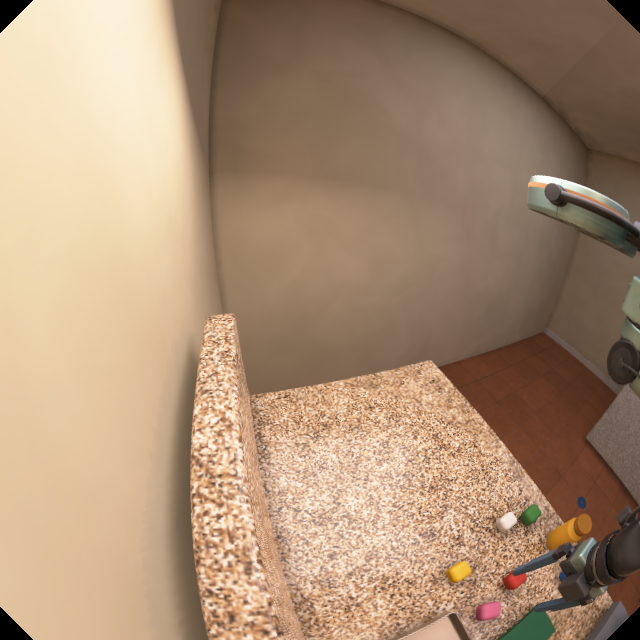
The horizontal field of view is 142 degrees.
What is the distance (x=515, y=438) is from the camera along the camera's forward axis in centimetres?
143.5

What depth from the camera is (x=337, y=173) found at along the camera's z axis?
114.7cm

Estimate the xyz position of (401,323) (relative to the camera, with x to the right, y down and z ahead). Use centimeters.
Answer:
(57.8, 2.5, 177.5)

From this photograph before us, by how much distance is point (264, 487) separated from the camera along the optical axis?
0.465 meters

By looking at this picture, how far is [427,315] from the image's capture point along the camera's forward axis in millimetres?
1816

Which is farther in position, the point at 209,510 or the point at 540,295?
the point at 540,295

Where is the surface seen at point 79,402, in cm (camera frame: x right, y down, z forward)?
(-19.2, 6.6, 13.5)

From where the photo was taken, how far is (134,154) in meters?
0.239

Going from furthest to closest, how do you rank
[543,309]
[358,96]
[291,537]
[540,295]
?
[543,309], [540,295], [358,96], [291,537]

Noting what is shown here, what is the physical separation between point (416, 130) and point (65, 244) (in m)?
1.579

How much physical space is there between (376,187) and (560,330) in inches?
134.22

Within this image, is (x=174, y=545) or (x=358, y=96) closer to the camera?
(x=174, y=545)

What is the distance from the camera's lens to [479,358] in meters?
2.302

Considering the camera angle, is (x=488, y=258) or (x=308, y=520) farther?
(x=488, y=258)

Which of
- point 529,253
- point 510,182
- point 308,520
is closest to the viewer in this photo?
point 308,520

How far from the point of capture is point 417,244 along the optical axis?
148.4 cm

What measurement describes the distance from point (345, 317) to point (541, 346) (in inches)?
112.81

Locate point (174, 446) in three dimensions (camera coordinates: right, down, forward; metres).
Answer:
(-0.228, 0.198, 0.327)

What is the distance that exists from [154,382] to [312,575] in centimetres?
43.2

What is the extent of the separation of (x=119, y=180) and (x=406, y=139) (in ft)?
4.655

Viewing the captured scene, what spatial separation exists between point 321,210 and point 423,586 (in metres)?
1.431

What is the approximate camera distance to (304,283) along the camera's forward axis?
1410mm

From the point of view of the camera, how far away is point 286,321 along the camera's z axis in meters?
1.499
